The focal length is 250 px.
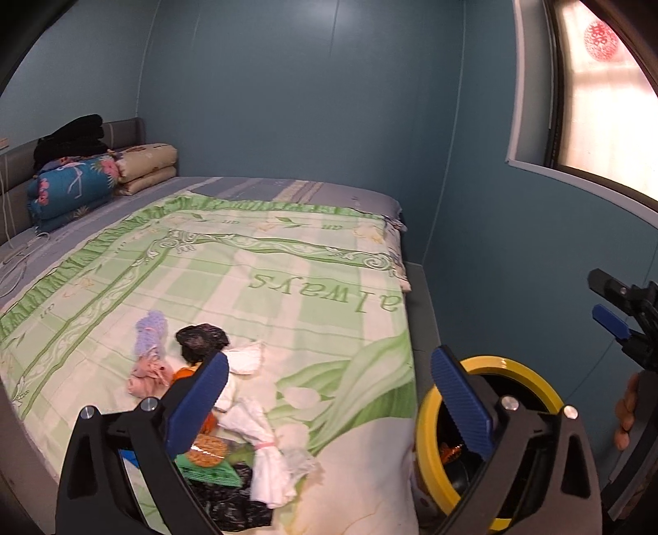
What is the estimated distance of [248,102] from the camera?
1.426m

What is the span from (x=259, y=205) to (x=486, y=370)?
0.927 meters

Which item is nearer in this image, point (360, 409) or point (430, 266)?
point (360, 409)

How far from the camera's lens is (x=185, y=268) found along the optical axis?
22.64 inches

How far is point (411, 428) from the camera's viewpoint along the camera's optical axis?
0.990ft

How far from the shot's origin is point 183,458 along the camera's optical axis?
183mm

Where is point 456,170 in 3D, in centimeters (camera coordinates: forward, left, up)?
(125.1, -74.6, 64.4)

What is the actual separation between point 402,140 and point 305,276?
131.8 cm

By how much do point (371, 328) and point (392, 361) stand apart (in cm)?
7.9

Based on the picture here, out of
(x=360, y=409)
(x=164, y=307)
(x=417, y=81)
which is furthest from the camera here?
(x=417, y=81)

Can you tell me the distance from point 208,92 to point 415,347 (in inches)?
88.18

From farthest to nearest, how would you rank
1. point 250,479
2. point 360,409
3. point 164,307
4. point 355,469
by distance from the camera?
point 164,307 > point 360,409 > point 355,469 > point 250,479

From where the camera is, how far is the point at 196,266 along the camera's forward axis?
1.936 feet

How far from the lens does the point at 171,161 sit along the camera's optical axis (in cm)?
160.6

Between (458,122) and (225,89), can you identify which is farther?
(225,89)

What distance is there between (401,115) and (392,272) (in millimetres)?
1269

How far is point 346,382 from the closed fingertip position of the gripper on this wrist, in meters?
0.259

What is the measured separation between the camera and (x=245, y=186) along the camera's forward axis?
1429mm

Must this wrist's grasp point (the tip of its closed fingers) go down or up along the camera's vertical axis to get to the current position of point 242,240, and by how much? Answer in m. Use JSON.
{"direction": "up", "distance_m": 0.153}

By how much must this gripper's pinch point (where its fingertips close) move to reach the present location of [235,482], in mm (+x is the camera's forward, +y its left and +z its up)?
(58, 98, -178)

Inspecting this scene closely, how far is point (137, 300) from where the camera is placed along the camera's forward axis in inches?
17.84

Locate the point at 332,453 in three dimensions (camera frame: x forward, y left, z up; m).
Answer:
(0.258, -0.004, -0.213)

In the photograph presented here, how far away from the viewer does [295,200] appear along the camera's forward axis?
1195 millimetres

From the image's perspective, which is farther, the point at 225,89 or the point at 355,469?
the point at 225,89

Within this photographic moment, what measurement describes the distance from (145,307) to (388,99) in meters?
1.667

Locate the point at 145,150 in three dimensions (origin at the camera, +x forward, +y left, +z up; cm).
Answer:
(133.6, 137.6, 97.4)

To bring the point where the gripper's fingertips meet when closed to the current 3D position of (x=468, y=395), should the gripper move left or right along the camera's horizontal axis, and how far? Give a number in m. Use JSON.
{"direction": "right", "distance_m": 0.050}
